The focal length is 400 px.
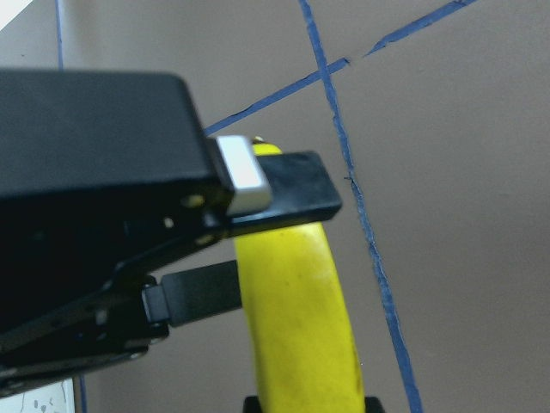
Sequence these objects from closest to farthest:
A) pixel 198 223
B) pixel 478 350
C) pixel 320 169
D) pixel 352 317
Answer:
pixel 198 223 → pixel 320 169 → pixel 478 350 → pixel 352 317

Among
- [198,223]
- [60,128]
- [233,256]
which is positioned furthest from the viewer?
[233,256]

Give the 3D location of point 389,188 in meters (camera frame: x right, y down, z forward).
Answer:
(0.096, -0.014, 0.337)

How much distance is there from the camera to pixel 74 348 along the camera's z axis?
15.1 centimetres

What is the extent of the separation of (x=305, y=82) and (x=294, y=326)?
0.318 m

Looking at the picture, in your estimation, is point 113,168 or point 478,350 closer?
point 113,168

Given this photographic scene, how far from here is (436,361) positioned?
0.300m

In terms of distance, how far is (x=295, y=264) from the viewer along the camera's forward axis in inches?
4.84

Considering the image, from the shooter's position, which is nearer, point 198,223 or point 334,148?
point 198,223

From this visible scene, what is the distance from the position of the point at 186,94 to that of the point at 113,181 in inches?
1.12

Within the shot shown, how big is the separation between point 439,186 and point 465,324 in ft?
0.350

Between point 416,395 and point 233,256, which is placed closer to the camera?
point 416,395

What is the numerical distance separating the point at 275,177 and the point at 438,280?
0.244 m

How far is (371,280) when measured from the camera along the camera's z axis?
0.333 meters

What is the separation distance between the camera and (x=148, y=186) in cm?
7.8

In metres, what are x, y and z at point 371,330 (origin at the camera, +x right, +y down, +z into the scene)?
(0.079, 0.103, 0.327)

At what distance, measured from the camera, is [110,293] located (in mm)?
107

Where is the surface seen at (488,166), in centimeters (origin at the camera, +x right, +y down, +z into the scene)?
(16.1, -3.0, 30.2)

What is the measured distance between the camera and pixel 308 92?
1.279 ft

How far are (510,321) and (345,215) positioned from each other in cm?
14.6

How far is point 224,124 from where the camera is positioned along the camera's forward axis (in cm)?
43.7

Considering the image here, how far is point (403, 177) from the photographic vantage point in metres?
0.333

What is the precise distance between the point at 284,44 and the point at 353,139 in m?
0.135
